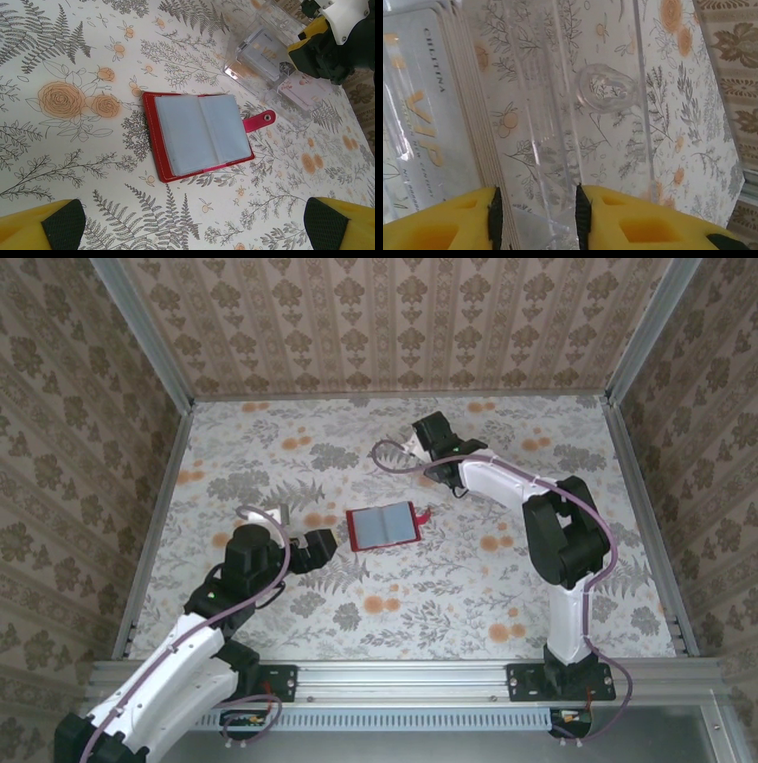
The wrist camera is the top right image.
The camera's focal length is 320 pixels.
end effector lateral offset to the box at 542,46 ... Right by 0.4 cm
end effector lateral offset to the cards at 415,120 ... Left by 4.1 cm
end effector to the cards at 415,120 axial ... 2.0 cm
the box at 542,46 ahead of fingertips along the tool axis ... 12.3 cm
